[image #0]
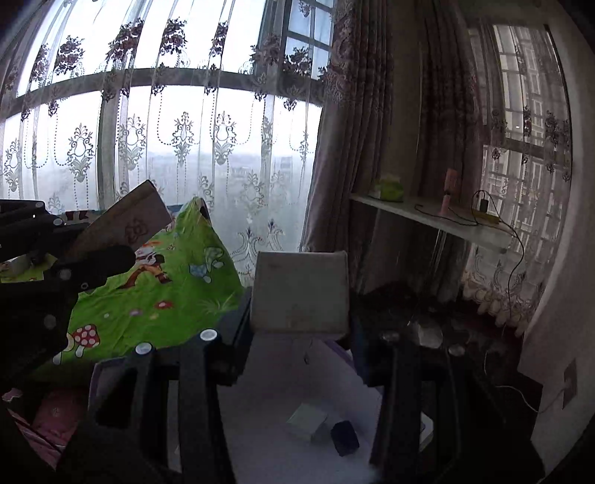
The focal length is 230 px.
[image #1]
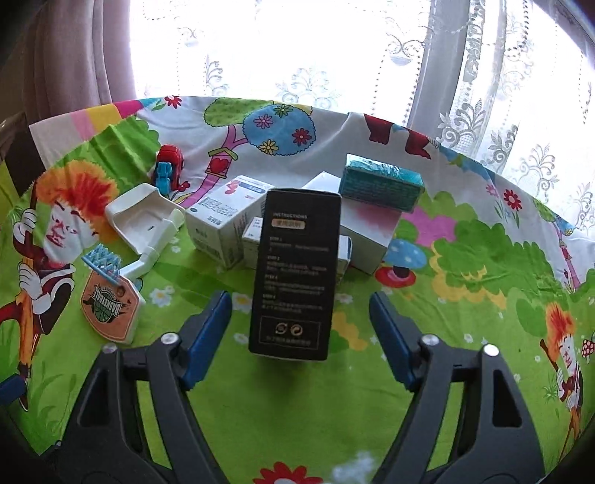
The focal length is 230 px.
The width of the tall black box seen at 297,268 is 0.04 m.
